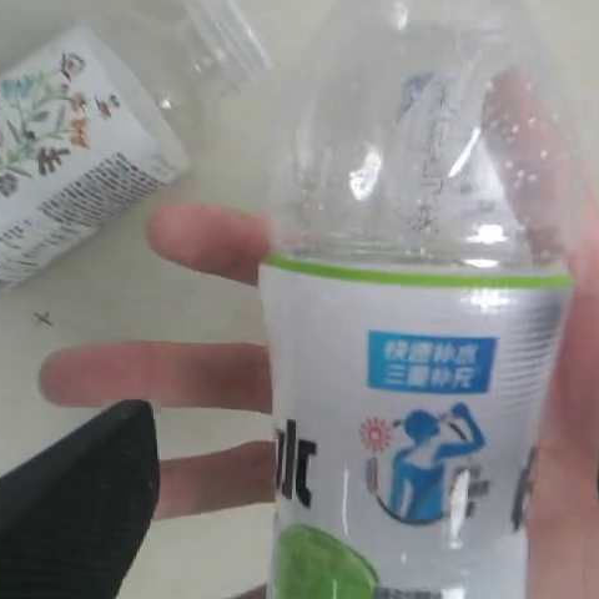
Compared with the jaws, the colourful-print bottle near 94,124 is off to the left.
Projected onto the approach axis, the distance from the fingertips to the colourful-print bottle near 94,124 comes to 5.8in.
